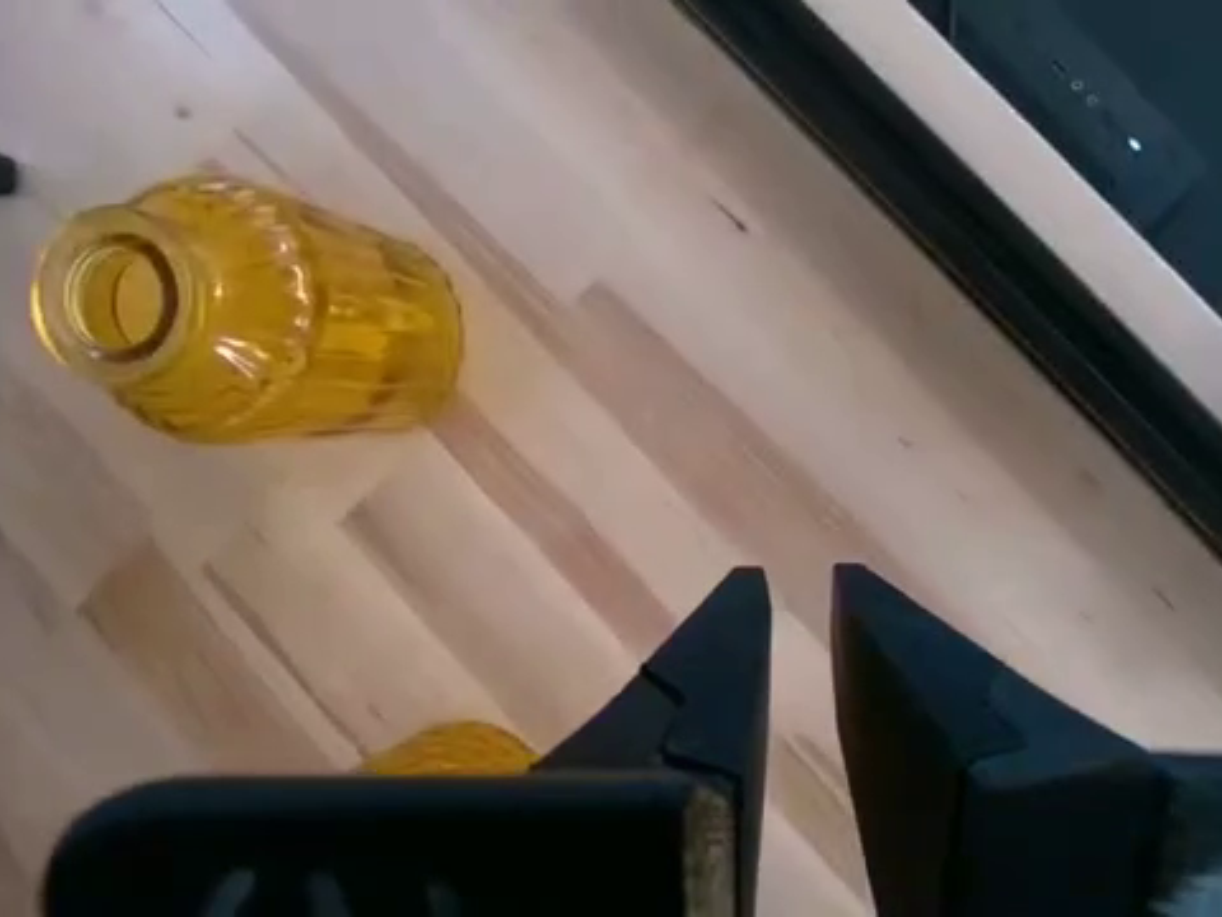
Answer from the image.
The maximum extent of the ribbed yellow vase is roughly ten centimetres.
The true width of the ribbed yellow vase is six centimetres.
